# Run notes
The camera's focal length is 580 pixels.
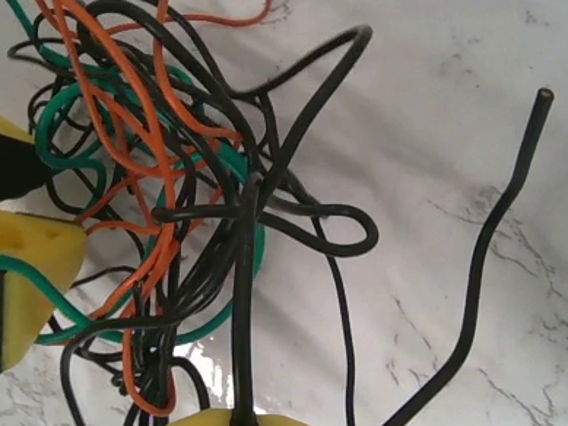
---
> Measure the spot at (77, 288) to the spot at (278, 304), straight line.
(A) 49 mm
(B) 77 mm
B
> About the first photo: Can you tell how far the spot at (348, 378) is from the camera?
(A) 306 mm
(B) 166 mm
B
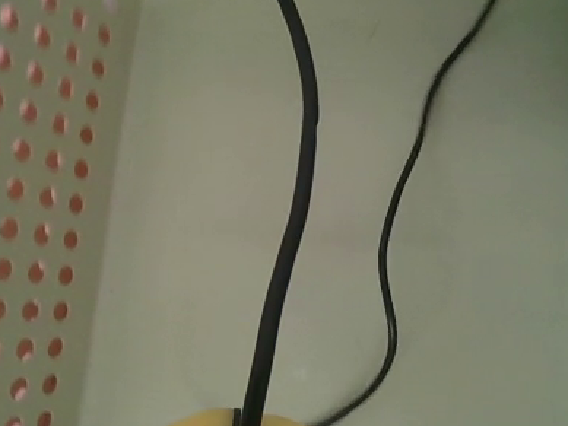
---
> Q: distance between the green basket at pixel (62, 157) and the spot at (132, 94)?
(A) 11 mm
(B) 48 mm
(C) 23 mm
B
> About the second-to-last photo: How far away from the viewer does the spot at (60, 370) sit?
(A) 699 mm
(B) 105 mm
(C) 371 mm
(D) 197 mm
D
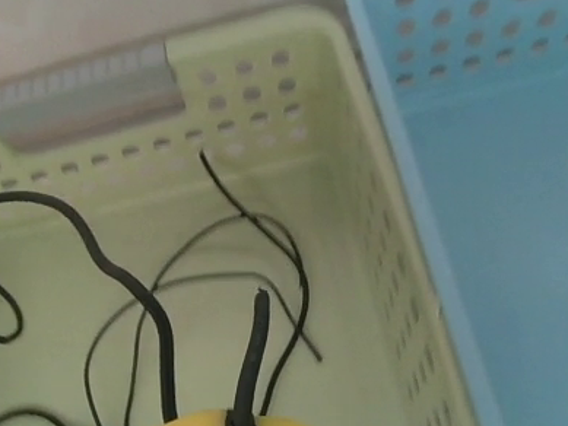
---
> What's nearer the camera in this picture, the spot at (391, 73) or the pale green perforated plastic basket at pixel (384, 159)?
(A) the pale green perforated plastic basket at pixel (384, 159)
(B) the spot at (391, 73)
A
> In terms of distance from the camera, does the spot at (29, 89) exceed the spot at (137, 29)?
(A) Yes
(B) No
B
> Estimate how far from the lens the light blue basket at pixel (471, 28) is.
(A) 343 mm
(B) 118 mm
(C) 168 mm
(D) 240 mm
D
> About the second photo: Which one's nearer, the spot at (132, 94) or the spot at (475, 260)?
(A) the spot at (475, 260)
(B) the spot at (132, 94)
A
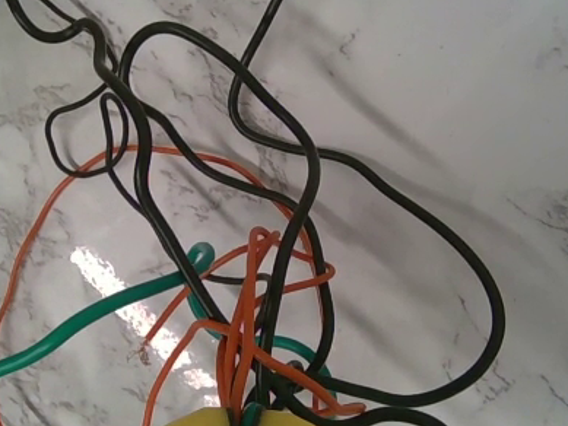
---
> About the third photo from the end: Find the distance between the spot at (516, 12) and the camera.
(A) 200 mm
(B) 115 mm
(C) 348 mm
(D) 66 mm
A
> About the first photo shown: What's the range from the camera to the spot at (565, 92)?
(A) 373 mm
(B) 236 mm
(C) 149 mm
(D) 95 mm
C
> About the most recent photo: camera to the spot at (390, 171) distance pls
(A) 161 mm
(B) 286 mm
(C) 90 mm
A
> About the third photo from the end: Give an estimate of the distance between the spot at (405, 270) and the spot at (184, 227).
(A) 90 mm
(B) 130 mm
A
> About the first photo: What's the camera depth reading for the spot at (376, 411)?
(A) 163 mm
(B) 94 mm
A
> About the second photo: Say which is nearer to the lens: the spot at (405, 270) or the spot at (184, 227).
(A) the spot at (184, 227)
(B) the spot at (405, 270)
B
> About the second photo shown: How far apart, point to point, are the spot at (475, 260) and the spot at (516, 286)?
15 mm
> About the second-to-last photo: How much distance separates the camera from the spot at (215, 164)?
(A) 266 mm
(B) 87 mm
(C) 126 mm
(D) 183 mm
A
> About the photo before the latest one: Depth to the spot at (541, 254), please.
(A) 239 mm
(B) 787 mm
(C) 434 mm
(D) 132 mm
A
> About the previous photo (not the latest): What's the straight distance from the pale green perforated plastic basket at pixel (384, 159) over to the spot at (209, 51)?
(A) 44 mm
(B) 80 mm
B
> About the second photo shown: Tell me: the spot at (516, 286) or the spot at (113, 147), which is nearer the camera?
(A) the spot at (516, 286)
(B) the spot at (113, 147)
A
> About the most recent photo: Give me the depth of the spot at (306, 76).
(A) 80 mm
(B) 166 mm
B
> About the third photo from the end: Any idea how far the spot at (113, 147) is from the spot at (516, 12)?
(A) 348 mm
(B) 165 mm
B
